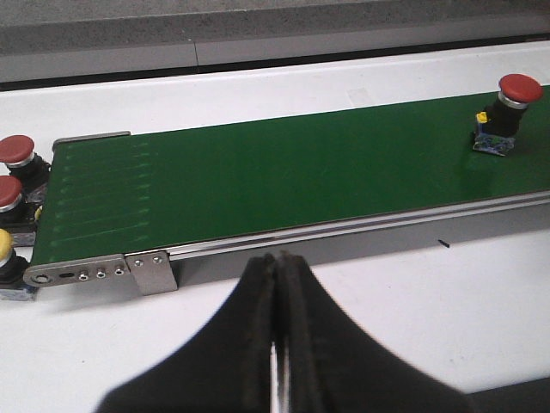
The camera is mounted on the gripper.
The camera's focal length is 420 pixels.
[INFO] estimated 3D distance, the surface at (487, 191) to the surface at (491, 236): 7.7 cm
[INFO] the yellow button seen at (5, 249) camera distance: 35.4 cm
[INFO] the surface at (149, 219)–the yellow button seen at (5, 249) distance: 11.7 cm
